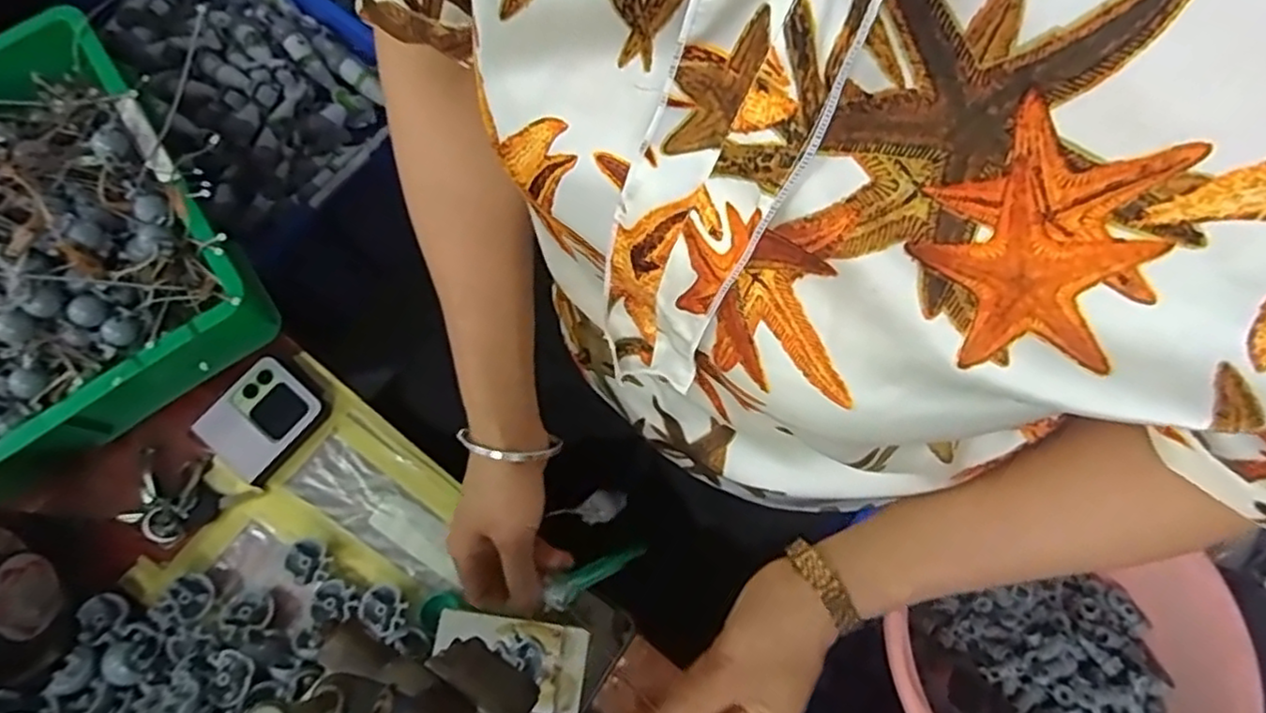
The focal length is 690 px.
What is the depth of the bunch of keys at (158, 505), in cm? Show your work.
Edge pixels: (117, 515), (215, 515)
Physical size parallel to the image plane: about 8.2 cm
Size in pixels = 215 - 117 = 98 px
Depth = focal length * physical size / size in pixels = 690 * 8.2 / 98 = 57.7 cm
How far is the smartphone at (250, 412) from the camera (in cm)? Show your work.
Edge pixels: (301, 379), (221, 460)
Physical size parallel to the image plane: about 9.5 cm
Size in pixels = sqrt((301 - 221)^2 + (460 - 379)^2) = 114 px
Depth = focal length * physical size / size in pixels = 690 * 9.5 / 114 = 57.5 cm
